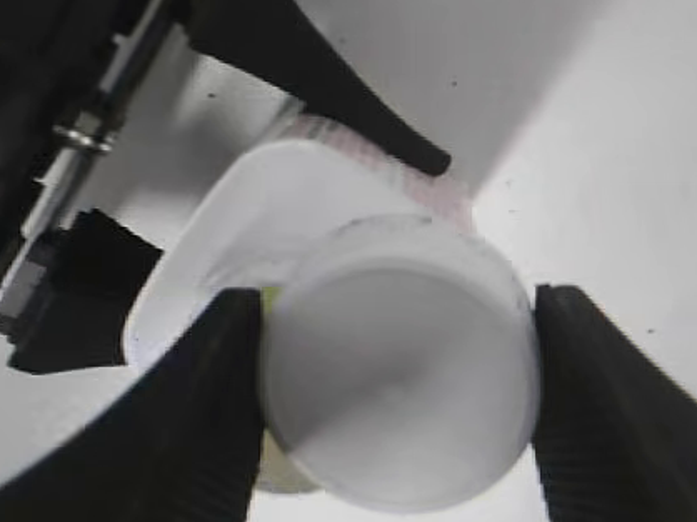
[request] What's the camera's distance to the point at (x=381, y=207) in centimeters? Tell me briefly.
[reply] The scene depth at the point at (x=381, y=207) is 14.7cm.
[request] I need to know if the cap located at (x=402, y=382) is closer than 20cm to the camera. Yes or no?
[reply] yes
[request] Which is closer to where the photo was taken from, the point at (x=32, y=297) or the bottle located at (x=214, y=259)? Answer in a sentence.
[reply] Comparing how far the point at (x=32, y=297) and the bottle located at (x=214, y=259) are from the camera, the nearer is the bottle located at (x=214, y=259).
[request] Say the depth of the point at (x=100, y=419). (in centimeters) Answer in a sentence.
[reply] The distance from the camera to the point at (x=100, y=419) is 8.8cm.
